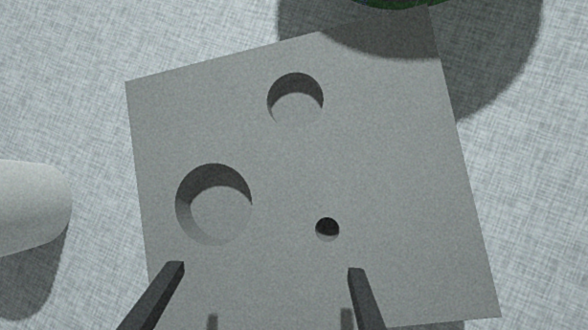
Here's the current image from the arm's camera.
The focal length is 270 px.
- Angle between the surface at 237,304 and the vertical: 90°
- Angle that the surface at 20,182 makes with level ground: 87°
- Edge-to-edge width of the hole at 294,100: 1.4 in
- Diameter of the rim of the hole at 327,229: 0.6 in
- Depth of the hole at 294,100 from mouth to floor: 0.4 in
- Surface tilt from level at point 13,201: 88°
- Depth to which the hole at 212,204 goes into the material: 0.7 in
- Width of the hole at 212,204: 2.0 in
